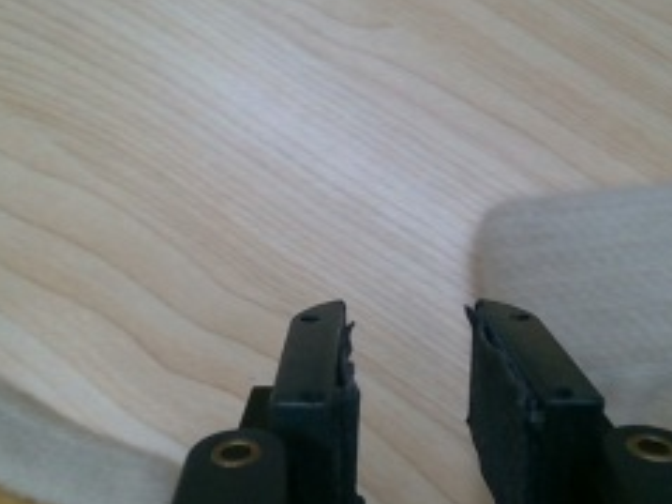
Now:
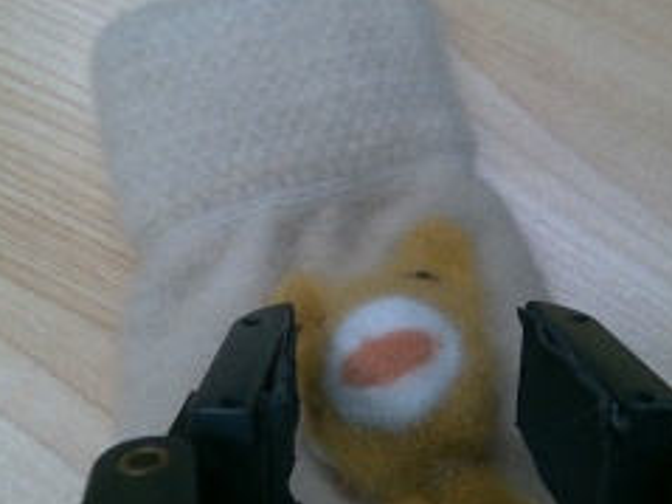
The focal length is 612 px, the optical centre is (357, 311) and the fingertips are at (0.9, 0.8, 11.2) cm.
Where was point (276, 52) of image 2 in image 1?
[650, 253]
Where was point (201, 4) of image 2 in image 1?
[586, 206]
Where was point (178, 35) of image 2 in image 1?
[570, 229]
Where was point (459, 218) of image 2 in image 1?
out of view
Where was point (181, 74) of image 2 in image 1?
[572, 261]
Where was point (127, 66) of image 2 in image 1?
[525, 246]
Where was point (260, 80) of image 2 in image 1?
[637, 275]
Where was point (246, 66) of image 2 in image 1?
[626, 262]
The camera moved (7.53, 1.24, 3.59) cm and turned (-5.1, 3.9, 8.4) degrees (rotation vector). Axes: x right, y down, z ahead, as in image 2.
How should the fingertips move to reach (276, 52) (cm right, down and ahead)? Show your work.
Match in image 1: (650, 253)
Lens distortion: small
With the camera's turn undone = (650, 253) rotated by (5.1, -3.9, -8.4) degrees = (589, 161)
Shift in x = 589 − 276 = 313 px
Pixels from centre = 589 − 357 = 232 px
Depth = (focal length × move right − pixels from centre × move ahead) / shift = (612 × 7.53 − 232 × 3.59) / 313 = (4608.36 − 832.88) / 313 = 3775.48 / 313 = 12.1 cm
Right of the camera = (x − centre x) × depth / focal length = (276 − 357) × 12.1 / 612 = -1.6 cm
Down from the camera = (y − centre y) × depth / focal length = (52 − 311) × 12.1 / 612 = -5.1 cm
Offset = (right, down, depth) − fingertips = (-1.6, -5.1, 12.1) − (0.9, 0.8, 11.2) = (-2.5, -5.9, 0.9) cm
Would closing now pinch that exact spot? no
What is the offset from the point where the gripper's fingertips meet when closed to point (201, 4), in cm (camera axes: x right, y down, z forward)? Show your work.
Match in image 1: (586, 206)
Lens distortion: small
With the camera's turn undone = (586, 206) rotated by (5.1, -3.9, -8.4) degrees = (523, 122)
Shift in x = 523 − 201 = 322 px
Pixels from centre = 523 − 357 = 166 px
Depth = (focal length × move right − pixels from centre × move ahead) / shift = (612 × 7.53 − 166 × 3.59) / 322 = (4608.36 − 595.94) / 322 = 4012.42 / 322 = 12.5 cm
Right of the camera = (x − centre x) × depth / focal length = (201 − 357) × 12.5 / 612 = -3.2 cm
Down from the camera = (y − centre y) × depth / focal length = (4 − 311) × 12.5 / 612 = -6.3 cm
Offset = (right, down, depth) − fingertips = (-3.2, -6.3, 12.5) − (0.9, 0.8, 11.2) = (-4.1, -7.1, 1.3) cm
Would closing now pinch that exact spot? no
